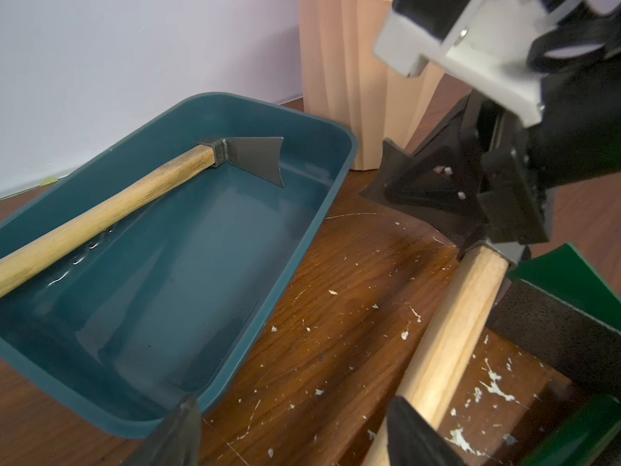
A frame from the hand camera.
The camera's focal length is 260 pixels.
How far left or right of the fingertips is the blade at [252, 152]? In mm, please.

Should be 52 millimetres left.

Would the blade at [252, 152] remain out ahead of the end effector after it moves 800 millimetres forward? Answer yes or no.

No

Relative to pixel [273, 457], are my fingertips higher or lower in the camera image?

The fingertips are higher in the camera image.

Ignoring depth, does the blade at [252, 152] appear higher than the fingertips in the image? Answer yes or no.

Yes.

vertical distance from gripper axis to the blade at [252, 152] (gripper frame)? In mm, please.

I'd say 41 millimetres up.

